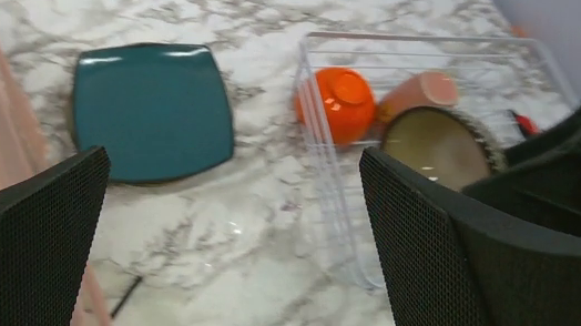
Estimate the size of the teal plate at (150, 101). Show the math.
Actual size: about 18.5 cm
Edges: (73, 123), (228, 102)
Apparent size = sqrt((228 - 73)^2 + (123 - 102)^2) = 156 px
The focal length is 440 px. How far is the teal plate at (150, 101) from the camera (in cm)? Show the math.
Distance = focal length * actual size / apparent size = 440 * 18.5 / 156 = 52.2 cm
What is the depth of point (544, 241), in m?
0.070
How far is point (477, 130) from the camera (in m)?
0.324
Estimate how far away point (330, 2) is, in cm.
75.3
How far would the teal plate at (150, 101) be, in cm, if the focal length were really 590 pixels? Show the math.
Distance = focal length * actual size / apparent size = 590 * 18.5 / 156 = 70.0 cm
